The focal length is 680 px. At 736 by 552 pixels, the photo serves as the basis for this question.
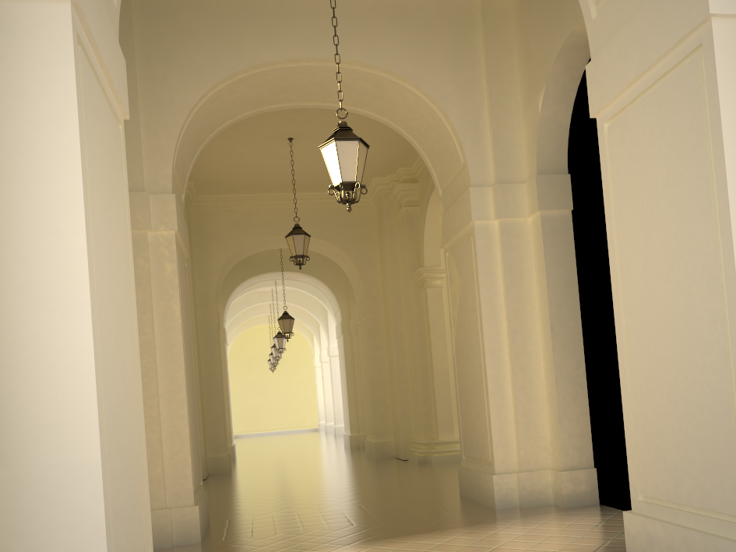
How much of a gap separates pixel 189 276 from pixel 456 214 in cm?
803

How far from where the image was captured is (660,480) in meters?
4.74

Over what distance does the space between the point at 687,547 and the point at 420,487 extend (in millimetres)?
6475

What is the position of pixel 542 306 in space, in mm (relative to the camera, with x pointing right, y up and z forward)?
(2140, -373, 8371)

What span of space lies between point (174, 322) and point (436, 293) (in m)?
8.14

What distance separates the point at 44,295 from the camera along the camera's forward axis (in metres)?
3.39

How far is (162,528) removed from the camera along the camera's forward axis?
725 centimetres

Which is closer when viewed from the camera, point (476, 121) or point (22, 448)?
point (22, 448)

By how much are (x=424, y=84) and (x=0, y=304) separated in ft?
21.6

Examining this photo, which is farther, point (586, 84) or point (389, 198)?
point (389, 198)

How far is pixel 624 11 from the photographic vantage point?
5.26 meters

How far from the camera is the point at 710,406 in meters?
4.23

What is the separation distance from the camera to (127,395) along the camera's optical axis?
4127 mm

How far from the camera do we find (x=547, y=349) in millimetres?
8246

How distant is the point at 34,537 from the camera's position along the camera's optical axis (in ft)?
10.3

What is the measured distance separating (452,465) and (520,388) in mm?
5813

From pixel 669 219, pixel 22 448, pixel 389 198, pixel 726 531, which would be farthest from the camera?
pixel 389 198

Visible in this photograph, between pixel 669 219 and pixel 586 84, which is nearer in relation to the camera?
pixel 669 219

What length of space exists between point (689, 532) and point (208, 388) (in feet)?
42.9

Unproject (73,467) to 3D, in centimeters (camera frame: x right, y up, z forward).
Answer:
(-144, -93, 325)

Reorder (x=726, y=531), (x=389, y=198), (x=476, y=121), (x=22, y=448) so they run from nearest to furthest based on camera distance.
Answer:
(x=22, y=448), (x=726, y=531), (x=476, y=121), (x=389, y=198)

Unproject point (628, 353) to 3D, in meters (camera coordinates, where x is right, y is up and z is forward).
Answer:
(2.00, -0.59, 5.17)

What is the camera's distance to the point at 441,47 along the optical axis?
9.03m
